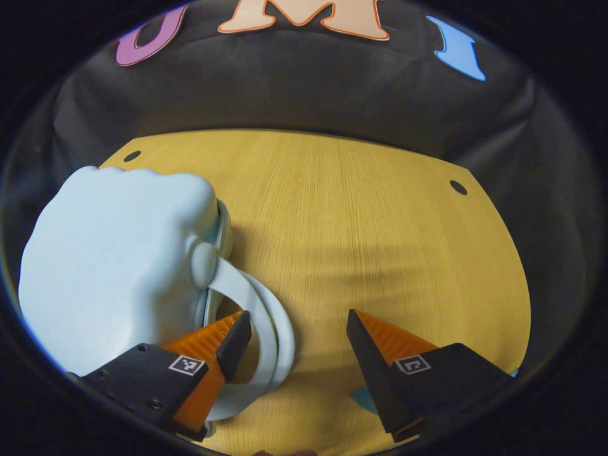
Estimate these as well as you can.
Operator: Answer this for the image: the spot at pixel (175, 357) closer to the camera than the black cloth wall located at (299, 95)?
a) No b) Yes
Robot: b
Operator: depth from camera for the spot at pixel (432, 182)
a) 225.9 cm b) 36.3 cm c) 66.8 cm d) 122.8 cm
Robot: b
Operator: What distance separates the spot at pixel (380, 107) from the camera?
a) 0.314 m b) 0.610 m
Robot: a
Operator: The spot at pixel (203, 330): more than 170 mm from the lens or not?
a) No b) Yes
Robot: a
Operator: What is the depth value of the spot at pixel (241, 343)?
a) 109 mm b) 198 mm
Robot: a
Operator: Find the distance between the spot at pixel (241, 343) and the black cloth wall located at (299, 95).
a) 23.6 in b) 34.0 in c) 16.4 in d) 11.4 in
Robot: c
